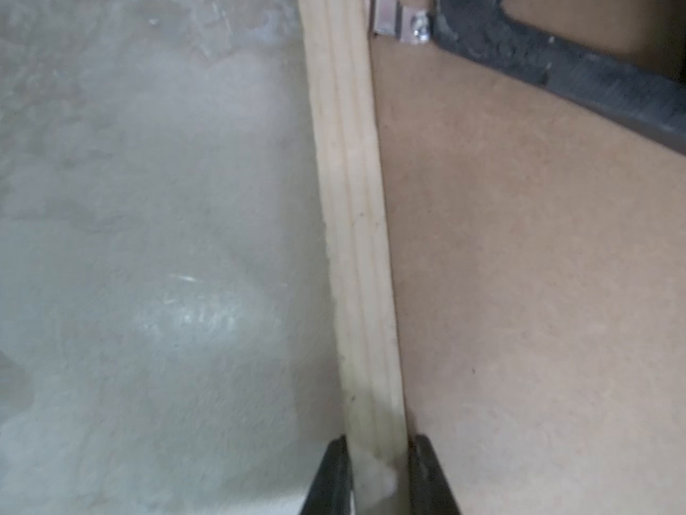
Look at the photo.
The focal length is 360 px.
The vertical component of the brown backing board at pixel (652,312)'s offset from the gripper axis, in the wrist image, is three centimetres up.
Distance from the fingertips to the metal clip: ten centimetres.
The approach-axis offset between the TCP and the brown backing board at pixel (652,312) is two centimetres.
